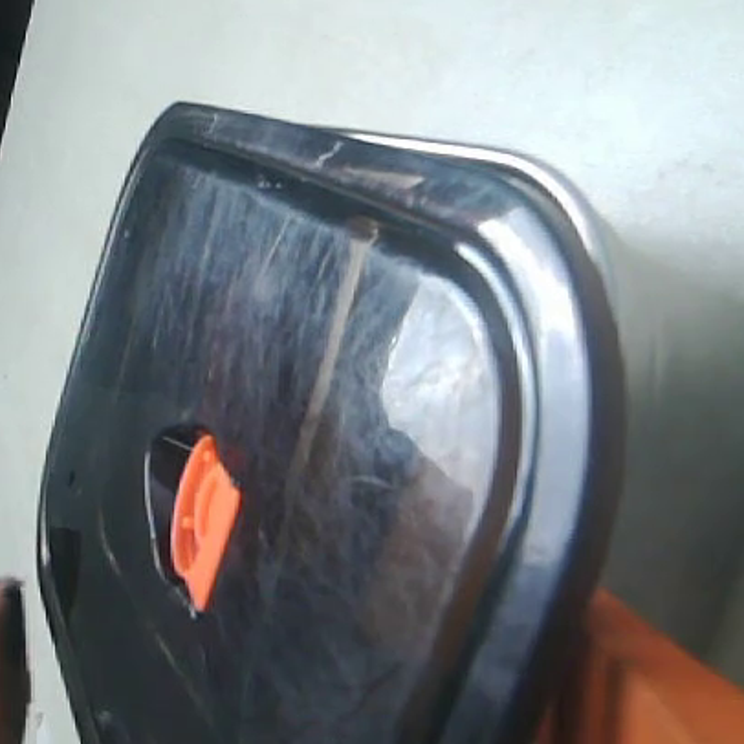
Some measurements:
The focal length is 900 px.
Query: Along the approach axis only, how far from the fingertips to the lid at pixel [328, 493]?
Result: 1 centimetre
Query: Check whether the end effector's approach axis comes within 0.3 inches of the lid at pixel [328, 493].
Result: no
